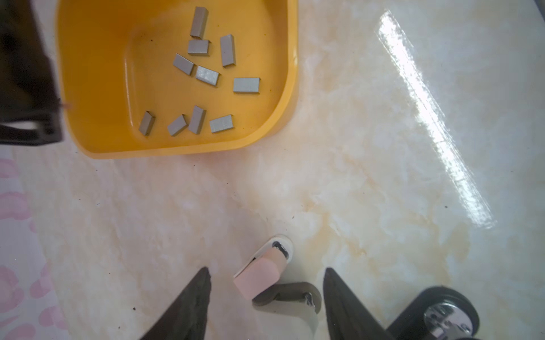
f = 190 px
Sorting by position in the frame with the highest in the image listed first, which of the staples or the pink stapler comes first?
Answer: the staples
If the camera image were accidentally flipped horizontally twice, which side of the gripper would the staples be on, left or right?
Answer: left
